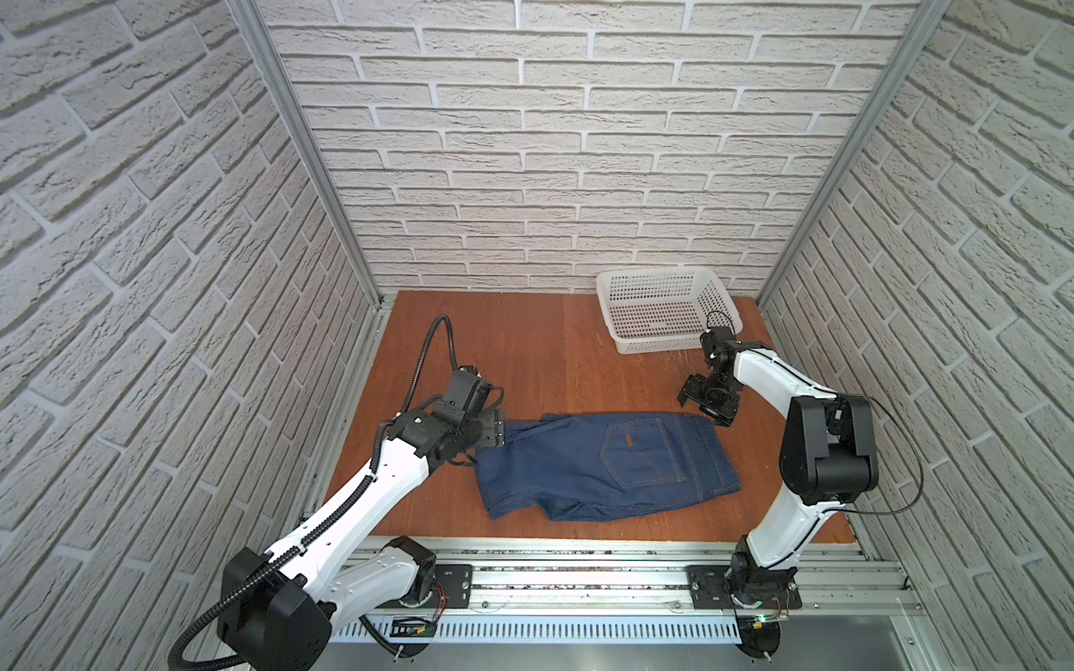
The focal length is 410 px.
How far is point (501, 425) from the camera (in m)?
0.734
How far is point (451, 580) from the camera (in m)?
0.753
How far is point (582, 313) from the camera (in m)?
1.217
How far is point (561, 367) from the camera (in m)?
1.091
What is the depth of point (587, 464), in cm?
87.3
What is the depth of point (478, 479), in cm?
82.9
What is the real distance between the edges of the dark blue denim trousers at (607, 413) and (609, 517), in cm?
21.5
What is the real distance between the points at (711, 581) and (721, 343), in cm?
44.8
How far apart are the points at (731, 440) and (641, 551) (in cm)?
34.0
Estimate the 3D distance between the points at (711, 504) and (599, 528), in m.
0.248
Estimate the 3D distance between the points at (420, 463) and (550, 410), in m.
0.511
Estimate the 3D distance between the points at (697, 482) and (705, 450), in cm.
7.9
